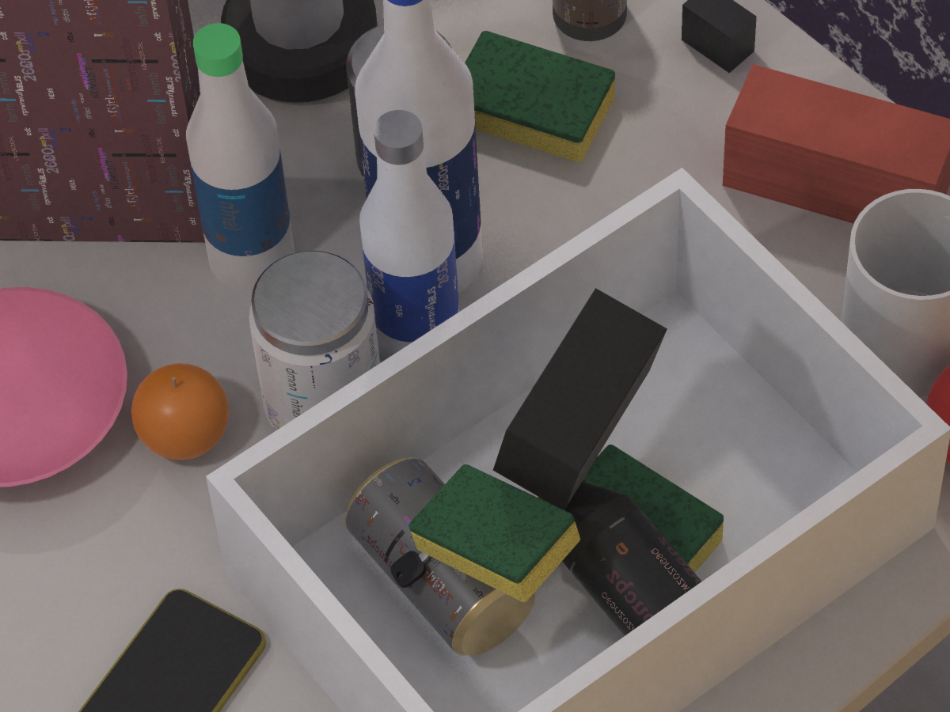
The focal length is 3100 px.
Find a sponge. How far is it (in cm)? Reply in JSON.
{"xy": [538, 96], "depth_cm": 218.1}
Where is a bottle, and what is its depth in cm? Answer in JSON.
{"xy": [236, 164], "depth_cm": 201.6}
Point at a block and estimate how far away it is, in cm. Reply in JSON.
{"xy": [719, 31], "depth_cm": 219.7}
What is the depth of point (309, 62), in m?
2.198
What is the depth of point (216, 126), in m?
2.000
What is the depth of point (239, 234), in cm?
207.8
